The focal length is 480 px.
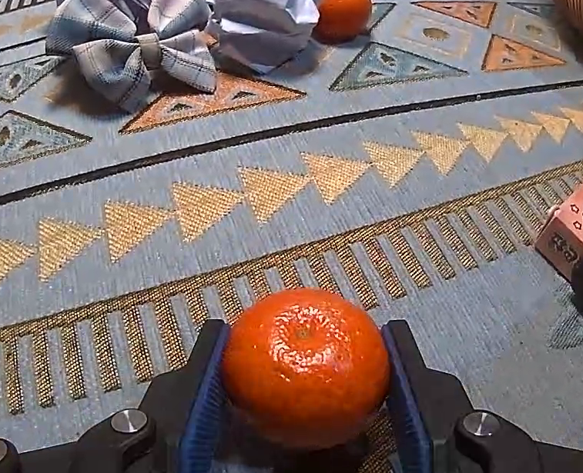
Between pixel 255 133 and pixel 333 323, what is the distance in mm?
115

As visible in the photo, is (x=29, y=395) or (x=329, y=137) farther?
(x=329, y=137)

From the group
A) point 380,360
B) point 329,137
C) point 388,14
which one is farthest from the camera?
point 388,14

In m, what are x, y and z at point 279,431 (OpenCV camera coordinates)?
(-0.003, 0.043, 0.098)

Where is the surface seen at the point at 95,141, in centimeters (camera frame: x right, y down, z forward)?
(-8.4, -4.0, 18.8)

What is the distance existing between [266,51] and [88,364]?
0.535 feet

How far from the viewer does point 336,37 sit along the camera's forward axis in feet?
0.818

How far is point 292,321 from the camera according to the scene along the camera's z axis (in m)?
0.104

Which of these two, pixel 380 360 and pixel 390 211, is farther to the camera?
pixel 390 211

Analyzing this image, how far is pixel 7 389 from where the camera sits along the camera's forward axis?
121 mm

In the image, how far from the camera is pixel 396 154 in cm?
19.7

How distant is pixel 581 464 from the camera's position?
0.066m

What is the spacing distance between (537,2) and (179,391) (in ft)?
1.373

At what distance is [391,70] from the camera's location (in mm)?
238

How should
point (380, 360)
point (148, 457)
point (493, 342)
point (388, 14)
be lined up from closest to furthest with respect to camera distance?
1. point (148, 457)
2. point (380, 360)
3. point (493, 342)
4. point (388, 14)

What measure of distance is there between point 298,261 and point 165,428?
0.294 ft

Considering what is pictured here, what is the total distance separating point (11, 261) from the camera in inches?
5.85

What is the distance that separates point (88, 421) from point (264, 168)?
11.4 cm

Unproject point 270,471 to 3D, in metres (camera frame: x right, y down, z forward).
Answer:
(-0.006, 0.064, 0.117)

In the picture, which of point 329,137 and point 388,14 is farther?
point 388,14

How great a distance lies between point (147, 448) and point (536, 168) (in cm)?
20.1

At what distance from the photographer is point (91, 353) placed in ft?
0.436

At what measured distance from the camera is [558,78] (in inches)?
10.20
